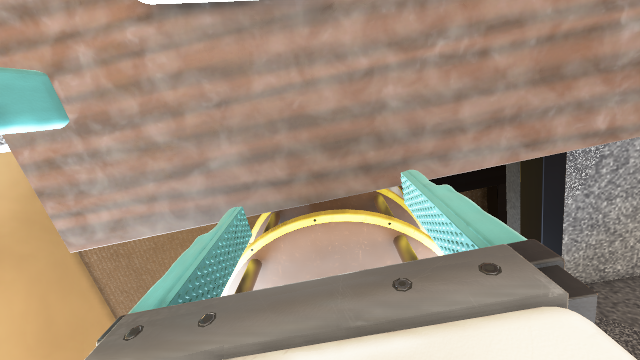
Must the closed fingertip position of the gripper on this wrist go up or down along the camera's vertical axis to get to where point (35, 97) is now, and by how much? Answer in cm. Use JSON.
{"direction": "up", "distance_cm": 5.2}

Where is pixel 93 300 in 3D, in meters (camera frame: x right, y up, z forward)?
(-1.174, -0.624, 1.366)

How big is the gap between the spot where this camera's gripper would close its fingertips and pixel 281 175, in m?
0.23

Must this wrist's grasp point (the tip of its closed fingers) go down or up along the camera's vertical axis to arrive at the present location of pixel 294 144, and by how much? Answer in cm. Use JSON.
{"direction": "up", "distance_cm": 7.0}

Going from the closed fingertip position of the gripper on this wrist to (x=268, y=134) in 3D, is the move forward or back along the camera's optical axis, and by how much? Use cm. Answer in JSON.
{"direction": "forward", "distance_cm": 20.5}

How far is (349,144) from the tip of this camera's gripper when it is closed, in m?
0.22

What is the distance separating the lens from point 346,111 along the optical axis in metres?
0.38

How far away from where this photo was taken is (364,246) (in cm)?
53.0

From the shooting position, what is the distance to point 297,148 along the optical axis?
1.295 ft

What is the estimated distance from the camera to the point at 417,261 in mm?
71

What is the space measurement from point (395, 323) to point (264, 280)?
554 mm

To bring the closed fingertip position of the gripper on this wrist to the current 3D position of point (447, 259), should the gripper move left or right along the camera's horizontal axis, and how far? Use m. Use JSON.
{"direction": "right", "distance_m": 0.031}

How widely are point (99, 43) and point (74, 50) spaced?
0.124ft

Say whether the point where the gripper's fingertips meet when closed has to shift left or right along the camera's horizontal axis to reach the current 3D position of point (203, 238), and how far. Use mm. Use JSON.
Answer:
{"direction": "left", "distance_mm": 67}

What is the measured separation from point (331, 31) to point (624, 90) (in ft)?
1.34

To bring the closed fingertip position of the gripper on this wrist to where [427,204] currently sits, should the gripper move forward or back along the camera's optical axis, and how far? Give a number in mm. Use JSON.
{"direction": "back", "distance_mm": 54}

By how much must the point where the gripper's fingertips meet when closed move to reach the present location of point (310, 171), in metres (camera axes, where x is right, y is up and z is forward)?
(-0.017, 0.031, 0.220)

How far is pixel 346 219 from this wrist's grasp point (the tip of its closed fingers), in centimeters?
33.9

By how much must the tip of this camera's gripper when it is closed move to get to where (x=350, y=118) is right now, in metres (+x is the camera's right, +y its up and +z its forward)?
(0.042, 0.106, 0.195)

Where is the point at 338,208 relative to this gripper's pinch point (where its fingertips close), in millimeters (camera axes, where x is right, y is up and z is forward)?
(51, -64, 571)
